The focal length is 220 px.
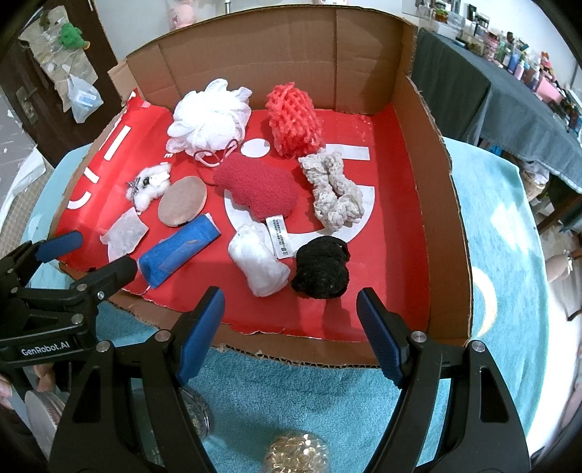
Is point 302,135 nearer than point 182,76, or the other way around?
point 302,135

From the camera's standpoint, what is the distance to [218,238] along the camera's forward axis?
18.0 cm

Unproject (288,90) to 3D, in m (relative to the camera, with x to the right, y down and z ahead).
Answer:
(-0.001, -0.134, 0.182)

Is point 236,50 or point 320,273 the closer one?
point 320,273

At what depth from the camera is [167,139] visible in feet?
0.847

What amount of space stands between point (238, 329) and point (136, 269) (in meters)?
0.081

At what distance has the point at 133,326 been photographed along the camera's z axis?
0.153m

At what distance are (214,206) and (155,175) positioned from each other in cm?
8.3

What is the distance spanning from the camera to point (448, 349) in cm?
6.2

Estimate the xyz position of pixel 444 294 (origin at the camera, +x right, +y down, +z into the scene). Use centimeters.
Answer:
(8.6, 3.4, 9.8)

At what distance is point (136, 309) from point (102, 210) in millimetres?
156

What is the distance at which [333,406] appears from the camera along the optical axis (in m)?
0.118

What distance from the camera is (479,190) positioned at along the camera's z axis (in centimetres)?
18.6

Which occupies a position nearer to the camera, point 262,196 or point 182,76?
point 262,196

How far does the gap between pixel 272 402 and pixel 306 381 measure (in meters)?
0.029

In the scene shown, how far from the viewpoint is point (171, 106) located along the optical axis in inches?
10.22

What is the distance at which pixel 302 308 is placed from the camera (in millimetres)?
150
